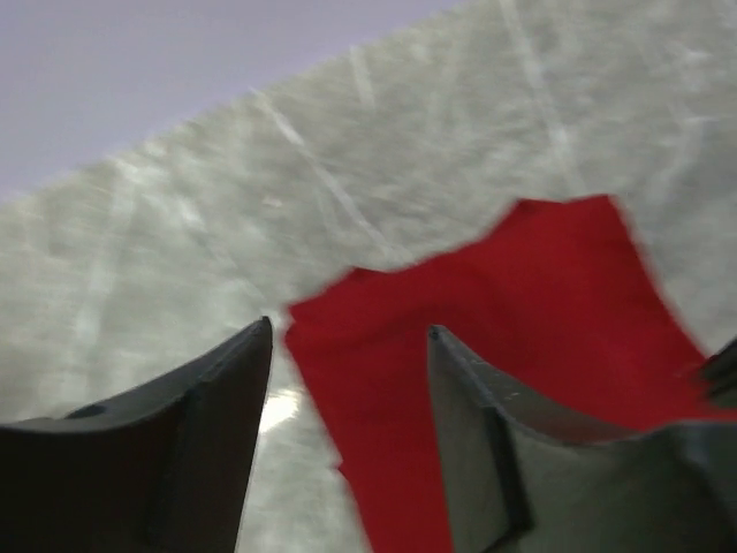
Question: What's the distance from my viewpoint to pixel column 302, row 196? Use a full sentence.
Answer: Pixel column 302, row 196 lies at roughly 13.6 inches from the camera.

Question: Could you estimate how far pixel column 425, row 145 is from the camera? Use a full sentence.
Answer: The distance from the camera to pixel column 425, row 145 is 14.2 inches.

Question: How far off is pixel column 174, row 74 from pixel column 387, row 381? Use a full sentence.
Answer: The Euclidean distance from pixel column 387, row 381 to pixel column 174, row 74 measures 10.4 inches.

